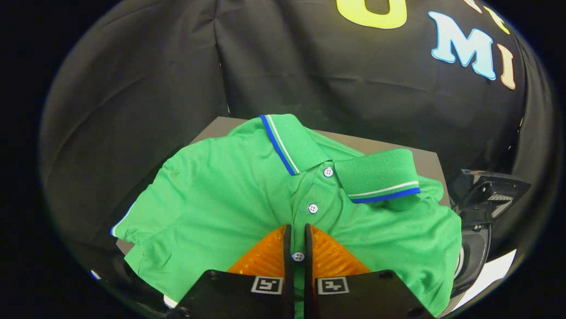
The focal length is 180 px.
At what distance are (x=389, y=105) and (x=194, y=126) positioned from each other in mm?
811

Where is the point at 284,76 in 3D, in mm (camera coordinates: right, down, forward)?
(-4, -391, 672)

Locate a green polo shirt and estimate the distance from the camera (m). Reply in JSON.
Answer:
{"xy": [232, 200], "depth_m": 0.172}

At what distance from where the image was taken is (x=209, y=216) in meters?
0.161

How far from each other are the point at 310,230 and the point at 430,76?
782mm

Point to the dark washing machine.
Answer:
(474, 252)

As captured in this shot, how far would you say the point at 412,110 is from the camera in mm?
588

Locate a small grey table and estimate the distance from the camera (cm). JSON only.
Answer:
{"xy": [380, 146], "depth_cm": 24.4}

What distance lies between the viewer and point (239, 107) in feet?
2.582

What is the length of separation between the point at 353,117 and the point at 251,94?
46.0cm

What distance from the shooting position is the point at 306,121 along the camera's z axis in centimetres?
81.1

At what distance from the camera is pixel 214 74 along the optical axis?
0.608 m

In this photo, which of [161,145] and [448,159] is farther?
[448,159]

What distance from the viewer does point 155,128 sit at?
53.1cm

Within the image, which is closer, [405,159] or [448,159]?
[405,159]

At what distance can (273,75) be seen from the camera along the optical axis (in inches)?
26.40

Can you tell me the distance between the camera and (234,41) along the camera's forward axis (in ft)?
1.751

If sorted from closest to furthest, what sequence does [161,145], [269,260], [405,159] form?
[269,260], [405,159], [161,145]

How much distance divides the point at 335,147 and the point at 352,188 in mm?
73

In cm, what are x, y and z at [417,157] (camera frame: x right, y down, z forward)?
(20.2, -0.4, 21.7)
